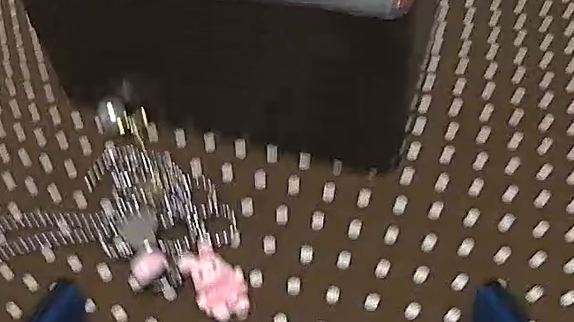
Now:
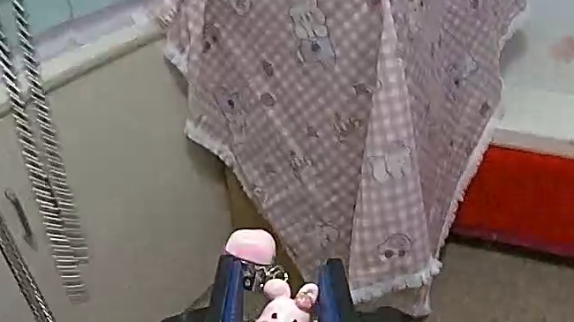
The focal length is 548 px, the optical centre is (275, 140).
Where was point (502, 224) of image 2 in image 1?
out of view
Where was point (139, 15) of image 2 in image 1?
out of view
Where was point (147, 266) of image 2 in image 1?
out of view
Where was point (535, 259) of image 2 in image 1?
out of view
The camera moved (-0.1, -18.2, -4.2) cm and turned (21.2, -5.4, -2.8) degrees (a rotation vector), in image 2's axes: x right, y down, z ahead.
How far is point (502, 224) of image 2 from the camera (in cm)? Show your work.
Match in image 1: out of view, so can't triangulate
Depth by eye ≈ 135.9 cm
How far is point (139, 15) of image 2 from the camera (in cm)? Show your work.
Match in image 1: out of view, so can't triangulate
Depth by eye ≈ 112.4 cm
